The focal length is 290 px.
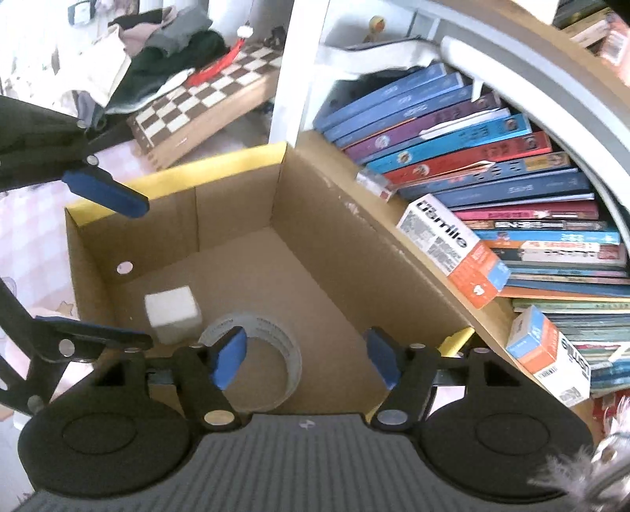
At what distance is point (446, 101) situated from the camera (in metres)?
0.279

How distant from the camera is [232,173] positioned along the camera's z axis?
0.259m

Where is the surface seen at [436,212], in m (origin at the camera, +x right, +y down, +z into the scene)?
(0.155, -0.060, 0.322)

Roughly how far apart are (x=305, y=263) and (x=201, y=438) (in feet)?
0.924

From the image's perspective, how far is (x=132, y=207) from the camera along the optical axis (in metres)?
0.153

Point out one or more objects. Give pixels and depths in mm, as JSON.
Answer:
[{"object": "block", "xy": [172, 310], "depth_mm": 210}, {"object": "roll", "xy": [272, 347], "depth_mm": 263}, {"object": "carton", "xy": [452, 244], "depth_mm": 298}]

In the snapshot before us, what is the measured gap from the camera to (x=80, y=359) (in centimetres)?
11.4

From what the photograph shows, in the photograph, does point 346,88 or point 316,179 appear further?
point 346,88

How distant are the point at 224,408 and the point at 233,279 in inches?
10.03

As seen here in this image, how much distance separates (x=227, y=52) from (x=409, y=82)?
0.431 metres

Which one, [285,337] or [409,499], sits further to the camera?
[285,337]

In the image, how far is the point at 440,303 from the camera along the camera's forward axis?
0.195 meters

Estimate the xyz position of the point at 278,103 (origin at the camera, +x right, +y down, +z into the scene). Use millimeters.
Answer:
(-37, -219, 365)

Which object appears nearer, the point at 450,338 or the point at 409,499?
the point at 409,499

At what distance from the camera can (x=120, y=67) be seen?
349 mm

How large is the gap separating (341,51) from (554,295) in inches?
15.38

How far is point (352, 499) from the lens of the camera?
0.033m

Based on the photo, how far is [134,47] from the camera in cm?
37.2
